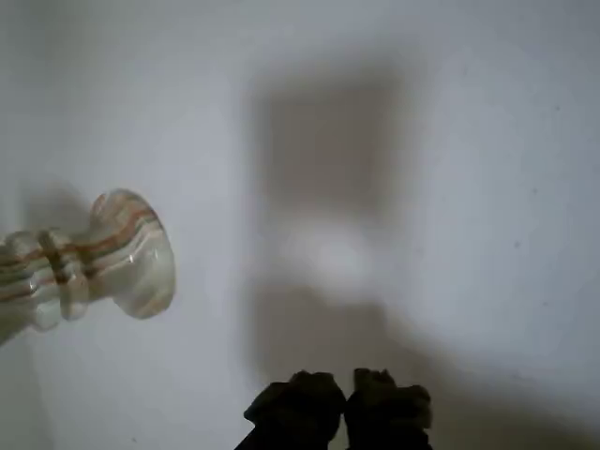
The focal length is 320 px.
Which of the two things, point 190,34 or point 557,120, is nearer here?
point 557,120

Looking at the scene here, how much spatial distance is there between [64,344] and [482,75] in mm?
302

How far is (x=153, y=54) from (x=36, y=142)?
0.435 ft

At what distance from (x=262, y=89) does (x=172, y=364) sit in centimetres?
13.9

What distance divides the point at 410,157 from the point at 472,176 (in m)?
0.01

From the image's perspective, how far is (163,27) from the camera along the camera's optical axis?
0.11 m

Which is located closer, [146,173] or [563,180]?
[563,180]

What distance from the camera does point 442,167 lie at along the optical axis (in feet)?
0.24

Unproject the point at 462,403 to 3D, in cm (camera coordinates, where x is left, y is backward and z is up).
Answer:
(-4.9, -8.5, -4.1)

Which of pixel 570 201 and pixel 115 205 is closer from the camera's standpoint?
pixel 570 201

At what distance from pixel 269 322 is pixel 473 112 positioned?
8.8cm

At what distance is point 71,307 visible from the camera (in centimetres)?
12.6

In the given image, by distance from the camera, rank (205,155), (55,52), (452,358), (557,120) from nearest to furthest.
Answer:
(557,120) < (452,358) < (205,155) < (55,52)

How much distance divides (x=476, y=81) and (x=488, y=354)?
6.2cm

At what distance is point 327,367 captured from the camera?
0.356 ft

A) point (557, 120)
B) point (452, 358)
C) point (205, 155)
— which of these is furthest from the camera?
point (205, 155)

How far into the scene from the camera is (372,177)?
0.276 ft

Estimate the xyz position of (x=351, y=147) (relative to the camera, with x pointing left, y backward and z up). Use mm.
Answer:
(-20, -85, 26)

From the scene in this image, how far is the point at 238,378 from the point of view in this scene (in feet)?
0.46

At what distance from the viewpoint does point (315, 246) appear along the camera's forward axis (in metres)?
0.10

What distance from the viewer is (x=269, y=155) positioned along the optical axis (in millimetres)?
101

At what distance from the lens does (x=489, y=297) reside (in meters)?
0.07

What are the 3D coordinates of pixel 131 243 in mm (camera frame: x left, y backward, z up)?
(60, -138, 1)
